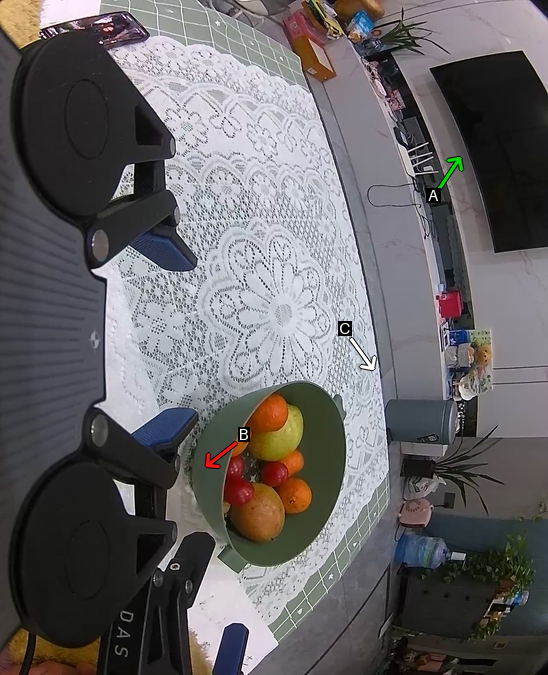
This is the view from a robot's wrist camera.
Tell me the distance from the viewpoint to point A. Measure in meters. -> 1.37
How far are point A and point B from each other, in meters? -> 2.00
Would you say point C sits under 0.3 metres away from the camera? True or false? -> False
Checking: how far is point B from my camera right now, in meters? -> 0.25
